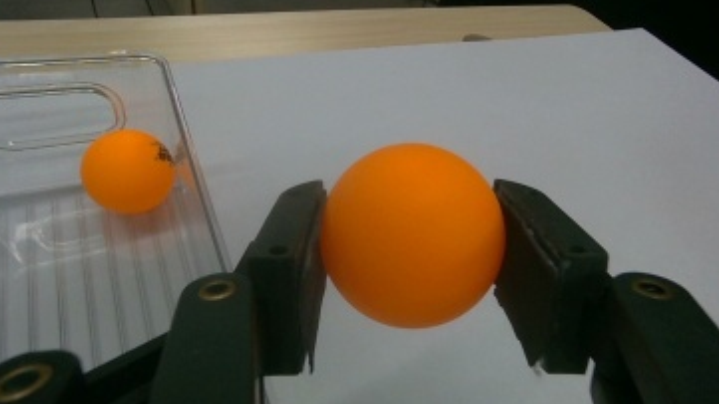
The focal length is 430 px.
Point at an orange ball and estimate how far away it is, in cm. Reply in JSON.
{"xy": [411, 235], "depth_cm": 7.1}
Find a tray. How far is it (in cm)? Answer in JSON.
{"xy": [68, 273], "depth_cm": 19.2}
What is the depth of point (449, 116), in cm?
33.7
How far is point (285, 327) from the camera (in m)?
0.073
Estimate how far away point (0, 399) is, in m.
0.049
